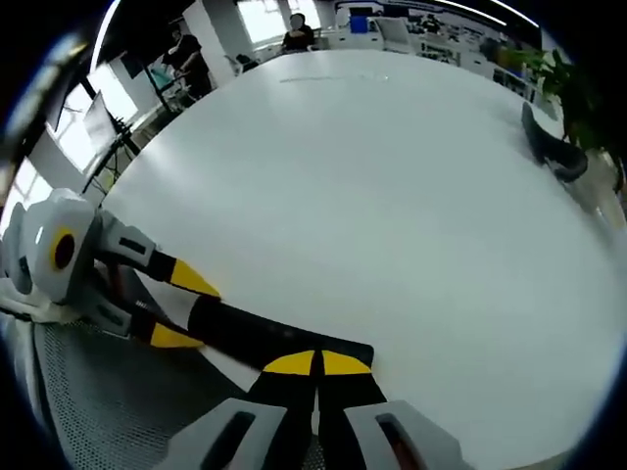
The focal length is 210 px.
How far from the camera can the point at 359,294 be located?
0.518 feet

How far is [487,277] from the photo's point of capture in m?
0.137

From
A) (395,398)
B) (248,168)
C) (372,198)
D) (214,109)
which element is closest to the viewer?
(395,398)

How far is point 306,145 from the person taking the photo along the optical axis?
0.255 meters

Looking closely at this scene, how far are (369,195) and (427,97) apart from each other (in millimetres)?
321

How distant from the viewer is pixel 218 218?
0.225 m

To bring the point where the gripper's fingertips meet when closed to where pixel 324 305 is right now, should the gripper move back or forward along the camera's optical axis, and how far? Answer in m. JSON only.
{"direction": "forward", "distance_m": 0.032}

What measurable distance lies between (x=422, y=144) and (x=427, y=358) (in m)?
0.249

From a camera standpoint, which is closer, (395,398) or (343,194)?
(395,398)

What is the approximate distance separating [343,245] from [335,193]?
6.1 centimetres

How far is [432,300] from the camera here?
143 millimetres

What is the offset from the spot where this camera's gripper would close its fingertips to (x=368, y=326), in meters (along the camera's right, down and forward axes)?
(0.029, 0.002, 0.018)

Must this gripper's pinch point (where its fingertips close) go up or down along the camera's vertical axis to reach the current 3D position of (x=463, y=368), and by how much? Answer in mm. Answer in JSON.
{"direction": "down", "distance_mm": 37}

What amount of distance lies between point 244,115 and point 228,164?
18.9cm

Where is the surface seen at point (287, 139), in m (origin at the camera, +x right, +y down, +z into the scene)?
(-0.041, -0.164, 0.271)

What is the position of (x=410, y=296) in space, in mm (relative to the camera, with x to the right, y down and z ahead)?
(75, 36, 148)

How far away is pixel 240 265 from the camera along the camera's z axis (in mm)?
190

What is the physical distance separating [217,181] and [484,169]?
1.201ft

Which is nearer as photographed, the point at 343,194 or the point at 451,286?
the point at 451,286

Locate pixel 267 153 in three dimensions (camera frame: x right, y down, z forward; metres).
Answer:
(-0.067, -0.139, 0.264)

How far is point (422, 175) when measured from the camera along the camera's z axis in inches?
7.78

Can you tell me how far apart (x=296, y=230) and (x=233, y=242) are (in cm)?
6.9

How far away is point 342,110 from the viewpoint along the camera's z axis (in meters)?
0.289

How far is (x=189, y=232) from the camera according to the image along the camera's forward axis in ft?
0.745

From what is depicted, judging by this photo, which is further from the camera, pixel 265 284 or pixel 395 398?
pixel 265 284

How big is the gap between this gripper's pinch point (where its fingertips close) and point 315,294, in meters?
0.044

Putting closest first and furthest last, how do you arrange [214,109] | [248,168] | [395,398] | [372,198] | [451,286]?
[395,398]
[451,286]
[372,198]
[248,168]
[214,109]
